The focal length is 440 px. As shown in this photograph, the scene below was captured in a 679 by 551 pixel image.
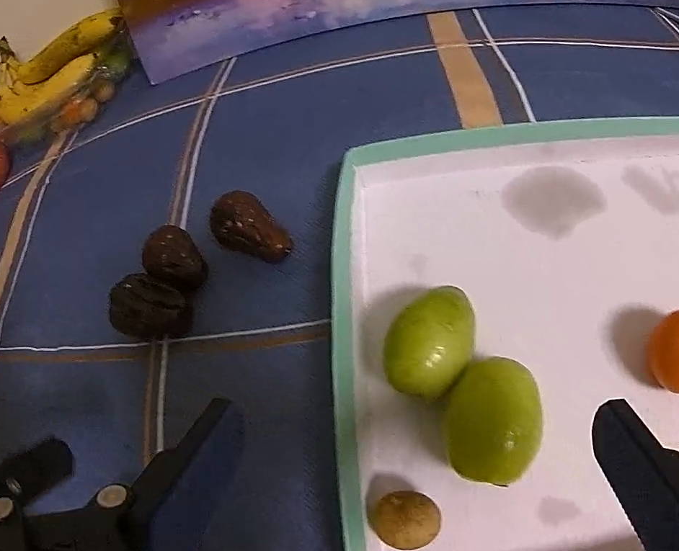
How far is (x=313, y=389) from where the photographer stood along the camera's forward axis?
21.2cm

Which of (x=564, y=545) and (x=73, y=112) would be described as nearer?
(x=564, y=545)

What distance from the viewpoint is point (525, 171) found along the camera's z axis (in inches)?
9.41

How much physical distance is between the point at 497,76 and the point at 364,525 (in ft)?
0.963

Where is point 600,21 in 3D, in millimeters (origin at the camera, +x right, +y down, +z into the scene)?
(231, -242, 308)

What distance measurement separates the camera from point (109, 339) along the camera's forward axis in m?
0.262

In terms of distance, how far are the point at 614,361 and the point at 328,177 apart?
0.644 ft

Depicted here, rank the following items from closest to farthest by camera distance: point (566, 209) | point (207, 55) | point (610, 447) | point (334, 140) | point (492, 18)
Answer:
point (610, 447) → point (566, 209) → point (334, 140) → point (492, 18) → point (207, 55)

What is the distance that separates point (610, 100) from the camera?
0.252 metres

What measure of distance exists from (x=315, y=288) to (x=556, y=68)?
0.243 meters

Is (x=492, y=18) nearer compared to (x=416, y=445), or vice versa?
(x=416, y=445)

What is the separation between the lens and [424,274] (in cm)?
22.4

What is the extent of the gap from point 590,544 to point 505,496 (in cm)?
4.5

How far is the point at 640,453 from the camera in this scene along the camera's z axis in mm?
71

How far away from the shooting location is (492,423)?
0.147 meters

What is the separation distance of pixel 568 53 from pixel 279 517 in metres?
0.373

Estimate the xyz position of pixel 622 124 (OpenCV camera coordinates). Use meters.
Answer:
(0.163, -0.092, 0.210)

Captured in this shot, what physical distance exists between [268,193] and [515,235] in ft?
0.510

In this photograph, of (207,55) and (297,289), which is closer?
(297,289)

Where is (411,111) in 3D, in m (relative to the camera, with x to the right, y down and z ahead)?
(0.046, -0.112, 0.283)

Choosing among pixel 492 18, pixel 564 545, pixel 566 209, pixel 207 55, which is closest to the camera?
pixel 564 545

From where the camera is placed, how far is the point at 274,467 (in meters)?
0.196

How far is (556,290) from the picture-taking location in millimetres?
200
